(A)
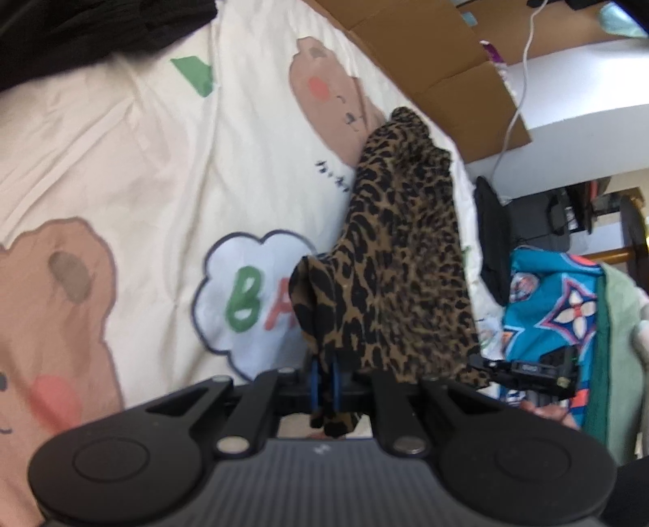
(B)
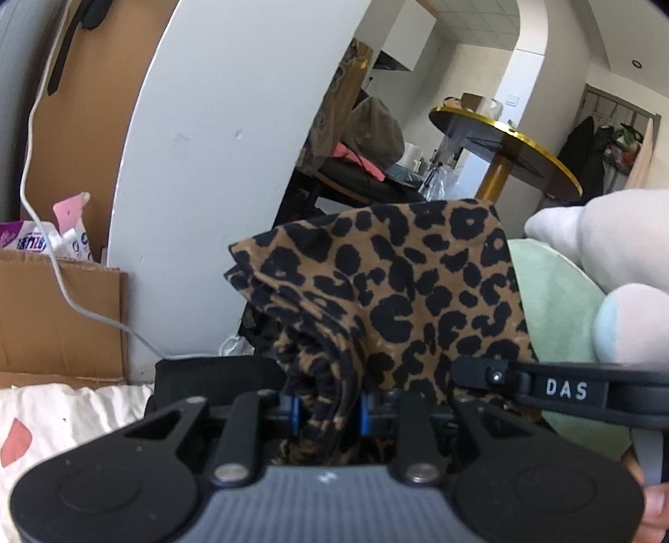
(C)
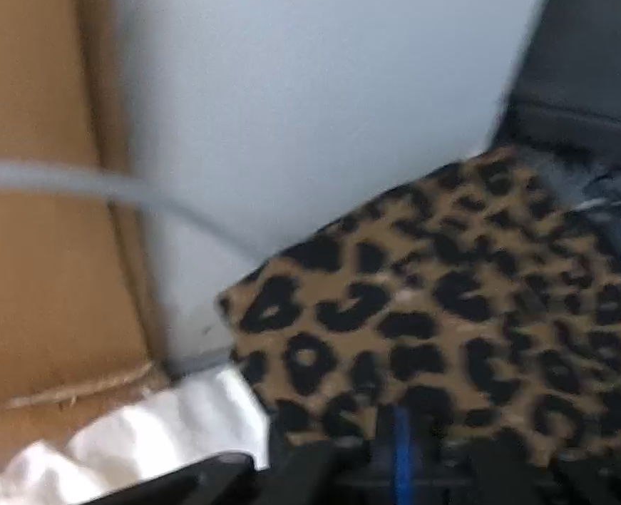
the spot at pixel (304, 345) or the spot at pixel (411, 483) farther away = the spot at pixel (304, 345)
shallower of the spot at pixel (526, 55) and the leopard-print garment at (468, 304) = the leopard-print garment at (468, 304)
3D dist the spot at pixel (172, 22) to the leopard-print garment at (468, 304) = 150 mm
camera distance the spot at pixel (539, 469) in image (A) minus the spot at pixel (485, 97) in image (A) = -458 mm
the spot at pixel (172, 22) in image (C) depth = 163 mm
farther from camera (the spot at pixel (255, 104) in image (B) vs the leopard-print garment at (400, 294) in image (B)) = the spot at pixel (255, 104) in image (B)
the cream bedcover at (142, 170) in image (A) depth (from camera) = 161 mm
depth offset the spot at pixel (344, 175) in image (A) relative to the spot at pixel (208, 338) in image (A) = 125 mm
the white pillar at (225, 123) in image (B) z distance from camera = 355 mm
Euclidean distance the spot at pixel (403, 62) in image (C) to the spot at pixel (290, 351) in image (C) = 130 mm
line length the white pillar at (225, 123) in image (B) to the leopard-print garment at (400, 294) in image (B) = 313 mm
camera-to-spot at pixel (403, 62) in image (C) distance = 216 mm
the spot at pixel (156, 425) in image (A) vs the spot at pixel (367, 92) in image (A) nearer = the spot at pixel (156, 425) in image (A)
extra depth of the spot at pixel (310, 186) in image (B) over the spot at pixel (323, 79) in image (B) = 208 mm
